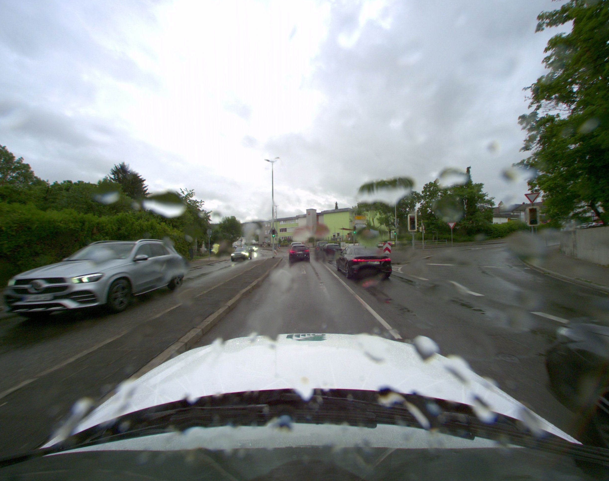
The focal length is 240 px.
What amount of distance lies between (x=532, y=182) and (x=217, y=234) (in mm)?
42647

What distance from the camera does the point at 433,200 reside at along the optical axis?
157 feet

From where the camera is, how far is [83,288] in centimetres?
542

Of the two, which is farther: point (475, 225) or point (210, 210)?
point (475, 225)

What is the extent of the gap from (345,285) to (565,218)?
22.8 m

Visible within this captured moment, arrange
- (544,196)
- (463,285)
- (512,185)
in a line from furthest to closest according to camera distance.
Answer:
1. (544,196)
2. (512,185)
3. (463,285)

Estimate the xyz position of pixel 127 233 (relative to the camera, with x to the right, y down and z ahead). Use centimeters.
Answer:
(-1069, -44, 1437)

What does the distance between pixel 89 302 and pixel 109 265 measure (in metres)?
0.90

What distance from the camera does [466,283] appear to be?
28.3 feet

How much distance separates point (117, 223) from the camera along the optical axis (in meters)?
14.1

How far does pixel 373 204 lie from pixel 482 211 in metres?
20.4

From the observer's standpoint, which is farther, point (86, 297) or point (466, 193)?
point (466, 193)

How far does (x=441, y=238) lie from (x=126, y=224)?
181ft

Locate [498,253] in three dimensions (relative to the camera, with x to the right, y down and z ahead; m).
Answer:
(17.26, 1.13, 21.54)

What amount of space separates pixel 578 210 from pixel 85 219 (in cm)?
3404

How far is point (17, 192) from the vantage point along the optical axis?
739 inches

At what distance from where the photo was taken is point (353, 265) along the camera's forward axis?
31.9 feet

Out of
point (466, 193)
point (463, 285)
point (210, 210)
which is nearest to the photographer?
point (463, 285)

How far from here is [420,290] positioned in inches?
298

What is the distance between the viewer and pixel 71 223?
1086 cm

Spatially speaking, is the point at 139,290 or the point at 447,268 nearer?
the point at 139,290

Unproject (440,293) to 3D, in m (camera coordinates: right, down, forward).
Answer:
(4.03, 1.54, 7.14)

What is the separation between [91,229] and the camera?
12.1m
